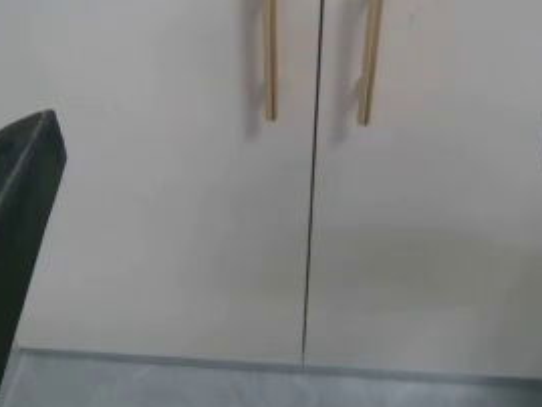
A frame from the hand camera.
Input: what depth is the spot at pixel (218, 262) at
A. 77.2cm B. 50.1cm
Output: A
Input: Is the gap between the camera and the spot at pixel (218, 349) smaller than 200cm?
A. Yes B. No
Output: A
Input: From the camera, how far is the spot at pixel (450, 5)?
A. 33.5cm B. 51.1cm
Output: B
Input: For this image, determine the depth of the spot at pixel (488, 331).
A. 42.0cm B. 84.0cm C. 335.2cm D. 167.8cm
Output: B
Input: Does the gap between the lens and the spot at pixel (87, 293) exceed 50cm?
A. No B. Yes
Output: B
